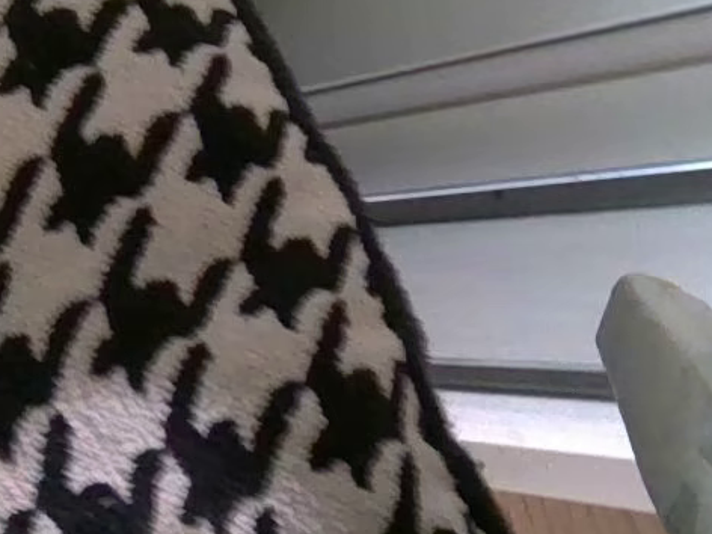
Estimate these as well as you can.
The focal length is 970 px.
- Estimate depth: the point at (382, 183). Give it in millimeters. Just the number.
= 232
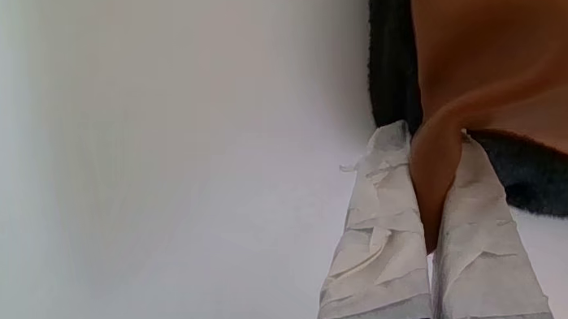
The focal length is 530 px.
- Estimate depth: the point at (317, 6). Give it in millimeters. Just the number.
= 165
